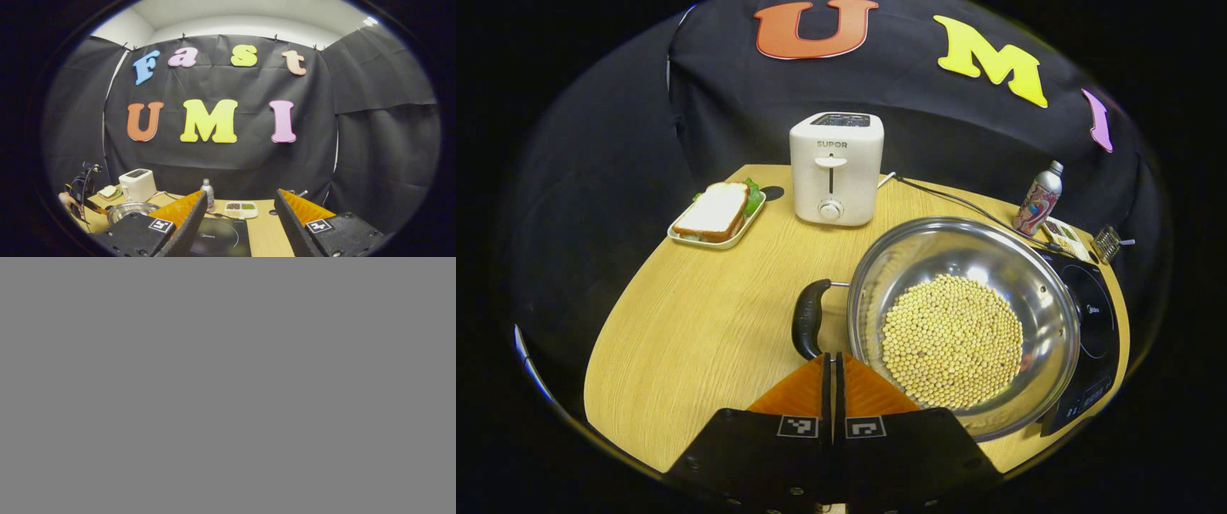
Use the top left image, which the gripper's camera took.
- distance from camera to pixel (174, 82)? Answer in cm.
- around 86.9 cm
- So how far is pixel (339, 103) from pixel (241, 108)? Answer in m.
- around 0.724 m
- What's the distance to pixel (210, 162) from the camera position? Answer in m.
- around 0.825 m
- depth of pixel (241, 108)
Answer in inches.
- around 33.8 in
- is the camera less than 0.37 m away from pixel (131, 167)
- no
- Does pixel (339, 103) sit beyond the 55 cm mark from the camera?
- yes
